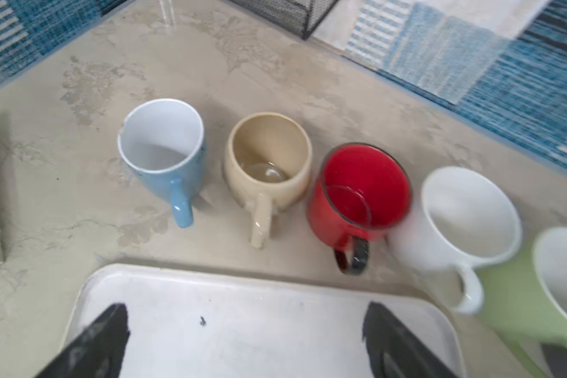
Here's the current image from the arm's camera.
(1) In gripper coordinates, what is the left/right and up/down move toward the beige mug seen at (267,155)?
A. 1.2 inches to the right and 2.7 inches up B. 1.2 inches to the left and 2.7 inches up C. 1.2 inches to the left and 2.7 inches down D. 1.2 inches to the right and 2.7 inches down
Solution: D. 1.2 inches to the right and 2.7 inches down
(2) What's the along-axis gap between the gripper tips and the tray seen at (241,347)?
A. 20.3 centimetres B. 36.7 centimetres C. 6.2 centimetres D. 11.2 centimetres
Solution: D. 11.2 centimetres
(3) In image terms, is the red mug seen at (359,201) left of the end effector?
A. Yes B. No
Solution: B. No
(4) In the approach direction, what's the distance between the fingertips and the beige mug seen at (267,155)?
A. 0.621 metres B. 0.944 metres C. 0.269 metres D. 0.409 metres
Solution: C. 0.269 metres
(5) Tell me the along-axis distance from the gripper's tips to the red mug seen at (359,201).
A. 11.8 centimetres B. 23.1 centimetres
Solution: B. 23.1 centimetres
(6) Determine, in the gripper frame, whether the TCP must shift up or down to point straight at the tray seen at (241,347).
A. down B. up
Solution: A. down
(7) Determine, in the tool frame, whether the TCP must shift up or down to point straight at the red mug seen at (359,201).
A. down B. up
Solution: A. down
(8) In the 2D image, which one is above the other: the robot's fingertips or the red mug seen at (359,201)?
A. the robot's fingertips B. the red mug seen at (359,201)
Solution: B. the red mug seen at (359,201)
